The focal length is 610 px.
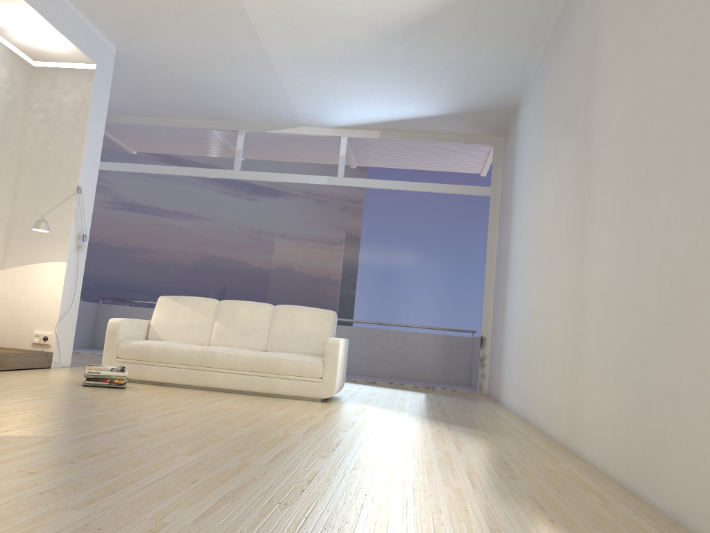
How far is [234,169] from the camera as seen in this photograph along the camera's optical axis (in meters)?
9.02

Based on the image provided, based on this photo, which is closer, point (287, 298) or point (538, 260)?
point (538, 260)

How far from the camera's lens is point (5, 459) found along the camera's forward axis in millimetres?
2329

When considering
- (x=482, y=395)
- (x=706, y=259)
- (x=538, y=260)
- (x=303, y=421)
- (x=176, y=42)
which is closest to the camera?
(x=706, y=259)

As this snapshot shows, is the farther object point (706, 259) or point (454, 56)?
point (454, 56)

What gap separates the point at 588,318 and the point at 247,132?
661cm

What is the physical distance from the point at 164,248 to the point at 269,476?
11.6 metres

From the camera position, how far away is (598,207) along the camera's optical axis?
3693 millimetres

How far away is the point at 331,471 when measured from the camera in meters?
2.64

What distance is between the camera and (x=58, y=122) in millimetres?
6556

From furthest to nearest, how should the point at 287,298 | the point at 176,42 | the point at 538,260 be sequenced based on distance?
the point at 287,298, the point at 176,42, the point at 538,260

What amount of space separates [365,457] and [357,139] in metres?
6.69

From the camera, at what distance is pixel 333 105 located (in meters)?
8.08

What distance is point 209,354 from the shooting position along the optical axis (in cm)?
549

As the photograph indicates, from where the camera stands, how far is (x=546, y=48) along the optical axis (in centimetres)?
591

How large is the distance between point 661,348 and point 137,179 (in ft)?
40.1

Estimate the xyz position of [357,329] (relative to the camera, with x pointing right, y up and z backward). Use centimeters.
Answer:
(3, -88, -858)

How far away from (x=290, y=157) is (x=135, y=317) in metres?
3.67

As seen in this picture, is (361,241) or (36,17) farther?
(361,241)

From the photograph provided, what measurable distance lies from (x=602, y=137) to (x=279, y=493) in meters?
2.83

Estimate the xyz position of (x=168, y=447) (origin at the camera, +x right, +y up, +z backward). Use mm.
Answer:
(-860, -832, -2831)

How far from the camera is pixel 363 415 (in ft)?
15.5

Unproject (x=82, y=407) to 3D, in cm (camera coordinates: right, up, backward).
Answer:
(-169, -87, -382)
